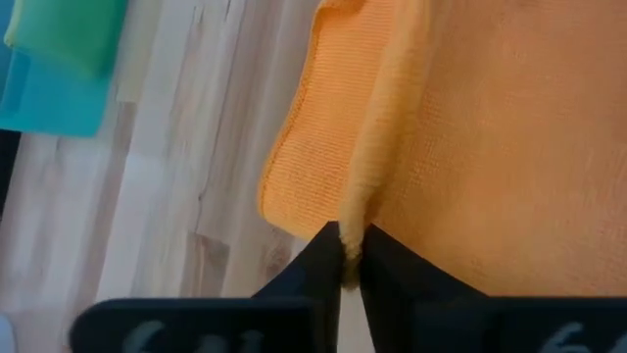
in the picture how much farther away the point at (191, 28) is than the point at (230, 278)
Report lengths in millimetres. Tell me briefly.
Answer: 51 mm, approximately.
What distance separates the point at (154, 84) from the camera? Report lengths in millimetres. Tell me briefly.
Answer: Approximately 258 mm.
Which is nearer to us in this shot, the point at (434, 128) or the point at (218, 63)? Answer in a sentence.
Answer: That's the point at (434, 128).
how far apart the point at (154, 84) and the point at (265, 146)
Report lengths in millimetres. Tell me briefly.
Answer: About 135 mm apart.
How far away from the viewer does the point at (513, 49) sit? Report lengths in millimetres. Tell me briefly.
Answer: Approximately 127 mm.
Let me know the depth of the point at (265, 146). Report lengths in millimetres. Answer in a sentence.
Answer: The depth is 191 mm.
